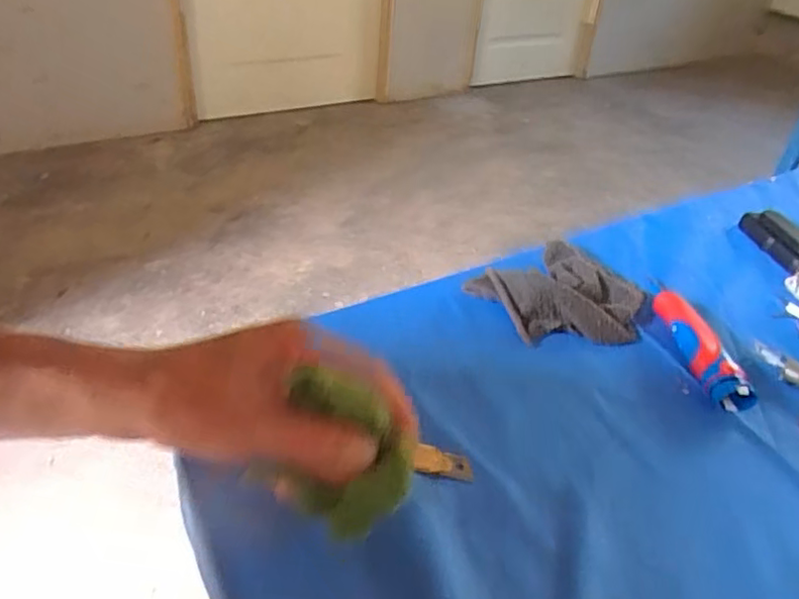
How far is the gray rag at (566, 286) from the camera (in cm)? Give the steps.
Endpoints: (463, 284), (648, 302)
Real span ≈ 17.1 cm
Span in the image = √((648 - 463)² + (302 - 284)²) = 186 px
Focal length ≈ 620 px
Distance = focal length × real span / span in the image = 620 × 17.1 / 186 = 57.0 cm
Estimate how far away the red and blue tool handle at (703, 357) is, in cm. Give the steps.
Endpoints: (651, 297), (751, 405)
Real span ≈ 12.4 cm
Span in the image = √((751 - 651)² + (405 - 297)²) = 147 px
Distance = focal length × real span / span in the image = 620 × 12.4 / 147 = 52.3 cm
